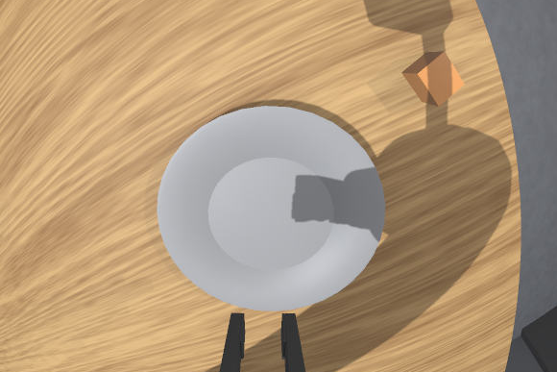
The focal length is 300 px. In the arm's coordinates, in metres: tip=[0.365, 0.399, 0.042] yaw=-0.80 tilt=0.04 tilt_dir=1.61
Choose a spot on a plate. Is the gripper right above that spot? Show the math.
Plate: pixel (271, 209)
Spot straight below the gripper: (267, 227)
Offset right in the image ~ 0.003 m
Offset up in the image ~ 0.015 m
Image right, in the arm's axes = (cos(yaw), sin(yaw)) = (cos(-0.80), sin(-0.80)) = (0.697, -0.717)
Image up, in the arm's axes = (-sin(yaw), cos(yaw)) = (0.717, 0.697)
Move = offset right * image right + offset up * image up = 0.003 * (0.697, -0.717) + 0.015 * (0.717, 0.697) = (0.013, 0.008) m
Goal = tip + move = (0.365, 0.399) + (0.013, 0.008) = (0.378, 0.407) m
Distance to move = sqrt(0.013**2 + 0.008**2) = 0.015 m
Lined up (within 0.02 m)? 0.015 < 0.02, so yes
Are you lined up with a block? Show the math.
Block: pixel (433, 78)
Spot straight below the gripper: (267, 227)
Offset right in the image ~ 0.102 m
Offset up in the image ~ 0.116 m
Image right, in the arm's axes = (cos(yaw), sin(yaw)) = (cos(-0.80), sin(-0.80)) = (0.697, -0.717)
Image up, in the arm's axes = (-sin(yaw), cos(yaw)) = (0.717, 0.697)
Move = offset right * image right + offset up * image up = 0.102 * (0.697, -0.717) + 0.116 * (0.717, 0.697) = (0.154, 0.008) m
Goal = tip + move = (0.365, 0.399) + (0.154, 0.008) = (0.519, 0.407) m
Distance to move = sqrt(0.154**2 + 0.008**2) = 0.154 m
Lined up (within 0.02 m)? 0.154 >= 0.02, so no
